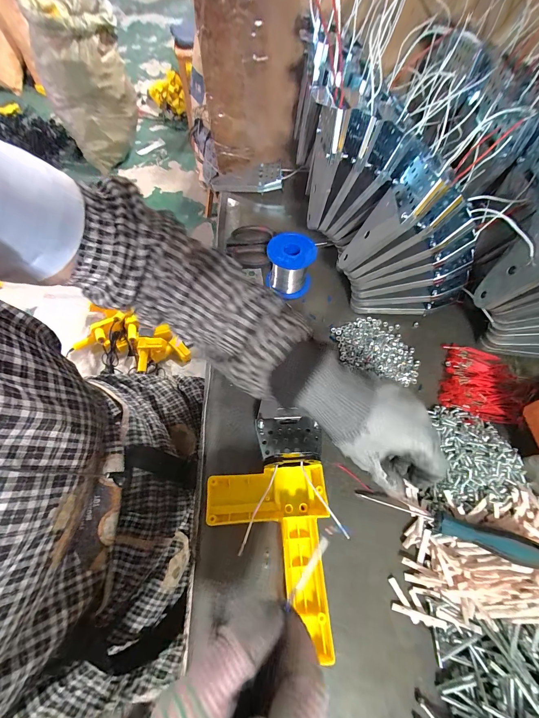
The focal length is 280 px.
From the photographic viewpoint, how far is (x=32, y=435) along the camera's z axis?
0.17 meters

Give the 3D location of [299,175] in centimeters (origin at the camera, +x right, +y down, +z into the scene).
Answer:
(5.6, -34.5, 52.9)

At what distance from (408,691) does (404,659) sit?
0.063ft

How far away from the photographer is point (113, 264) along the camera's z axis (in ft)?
0.77

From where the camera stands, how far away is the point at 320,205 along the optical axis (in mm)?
352

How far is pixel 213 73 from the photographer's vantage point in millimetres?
435

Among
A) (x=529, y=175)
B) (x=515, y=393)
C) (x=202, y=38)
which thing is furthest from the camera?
(x=202, y=38)

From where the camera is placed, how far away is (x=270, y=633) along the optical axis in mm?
154

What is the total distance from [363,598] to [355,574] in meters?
0.02

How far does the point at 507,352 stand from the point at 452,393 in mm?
109

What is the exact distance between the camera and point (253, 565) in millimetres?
268

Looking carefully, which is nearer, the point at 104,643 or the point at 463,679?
the point at 463,679

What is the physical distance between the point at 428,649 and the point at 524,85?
54.7 centimetres

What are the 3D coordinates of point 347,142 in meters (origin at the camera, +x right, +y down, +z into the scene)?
(0.091, -0.253, 0.329)

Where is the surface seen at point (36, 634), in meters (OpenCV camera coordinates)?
(-0.156, 0.184, 0.188)

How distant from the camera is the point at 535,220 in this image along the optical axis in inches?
10.54

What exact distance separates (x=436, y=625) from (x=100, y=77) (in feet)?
9.45

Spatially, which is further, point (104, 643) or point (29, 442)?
point (104, 643)

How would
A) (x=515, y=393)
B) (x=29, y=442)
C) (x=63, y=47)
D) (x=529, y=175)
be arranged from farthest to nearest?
(x=63, y=47) > (x=515, y=393) > (x=529, y=175) > (x=29, y=442)

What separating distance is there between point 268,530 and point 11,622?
192mm

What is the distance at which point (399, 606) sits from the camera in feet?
0.84

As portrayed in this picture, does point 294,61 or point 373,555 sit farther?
point 294,61

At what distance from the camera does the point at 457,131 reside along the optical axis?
12.04 inches
